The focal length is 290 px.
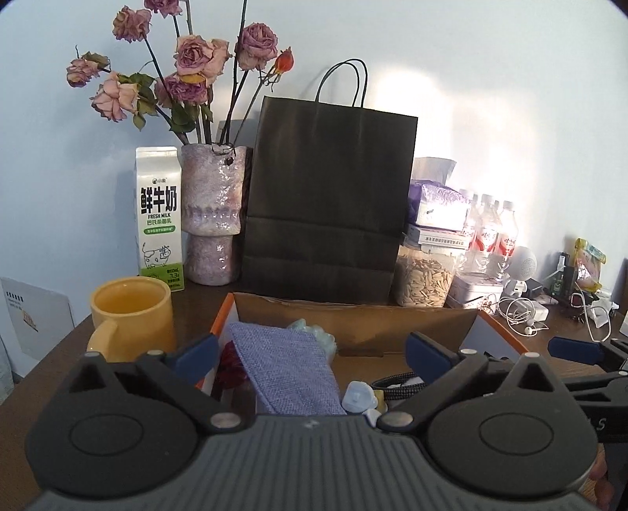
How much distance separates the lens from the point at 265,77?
0.304m

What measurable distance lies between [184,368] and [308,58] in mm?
579

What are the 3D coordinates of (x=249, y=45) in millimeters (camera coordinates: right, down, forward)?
(-83, -289, 308)

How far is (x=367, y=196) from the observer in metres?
0.456

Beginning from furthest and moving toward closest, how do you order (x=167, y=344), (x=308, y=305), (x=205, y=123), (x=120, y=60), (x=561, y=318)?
(x=561, y=318) → (x=120, y=60) → (x=205, y=123) → (x=308, y=305) → (x=167, y=344)

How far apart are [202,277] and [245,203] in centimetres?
14.9

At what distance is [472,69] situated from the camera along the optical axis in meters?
0.475

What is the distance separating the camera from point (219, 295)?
1.543 feet

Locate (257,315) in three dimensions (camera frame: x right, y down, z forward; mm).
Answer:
(-62, 61, 332)

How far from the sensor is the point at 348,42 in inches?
18.23

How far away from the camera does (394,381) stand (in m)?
0.254

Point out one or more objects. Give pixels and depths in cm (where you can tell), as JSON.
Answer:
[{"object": "black paper bag", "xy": [328, 197], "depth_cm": 46.1}, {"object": "mug", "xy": [132, 313]}, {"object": "milk carton", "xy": [159, 218], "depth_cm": 40.4}, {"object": "lilac fabric pouch", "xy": [289, 374], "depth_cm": 20.5}, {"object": "orange-edged cardboard box", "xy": [353, 326], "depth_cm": 34.6}]

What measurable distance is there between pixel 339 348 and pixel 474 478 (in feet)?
1.067

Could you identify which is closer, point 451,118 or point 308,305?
point 308,305

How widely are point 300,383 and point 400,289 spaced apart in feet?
1.166

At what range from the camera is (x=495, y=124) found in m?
0.516

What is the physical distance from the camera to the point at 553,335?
1.415ft

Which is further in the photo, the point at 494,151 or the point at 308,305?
the point at 494,151
